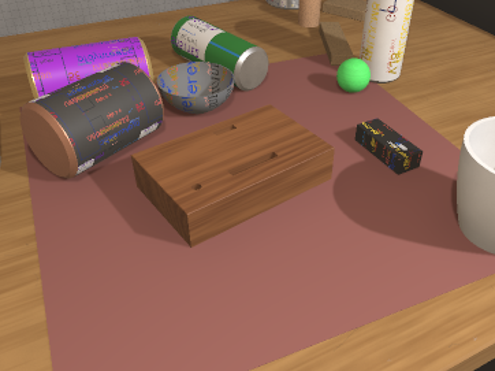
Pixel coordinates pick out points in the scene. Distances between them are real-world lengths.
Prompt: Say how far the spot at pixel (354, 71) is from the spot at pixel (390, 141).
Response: ~5 inches

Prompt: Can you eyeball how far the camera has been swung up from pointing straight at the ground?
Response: ~51 deg

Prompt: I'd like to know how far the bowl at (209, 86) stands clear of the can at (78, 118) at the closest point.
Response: ~1 inch

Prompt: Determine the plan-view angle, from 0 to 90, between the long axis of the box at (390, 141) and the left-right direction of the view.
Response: ~62 deg

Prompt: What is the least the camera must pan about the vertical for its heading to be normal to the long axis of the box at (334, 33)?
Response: ~88 deg

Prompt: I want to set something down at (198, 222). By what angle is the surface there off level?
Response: ~90 deg

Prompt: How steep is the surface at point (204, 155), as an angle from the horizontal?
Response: ~0 deg

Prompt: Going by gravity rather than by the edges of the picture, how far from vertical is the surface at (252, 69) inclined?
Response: ~0 deg

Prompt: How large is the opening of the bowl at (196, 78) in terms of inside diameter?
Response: ~3 inches

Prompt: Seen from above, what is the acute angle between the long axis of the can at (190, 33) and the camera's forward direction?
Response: ~40 deg

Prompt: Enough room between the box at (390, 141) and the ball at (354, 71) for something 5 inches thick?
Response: no

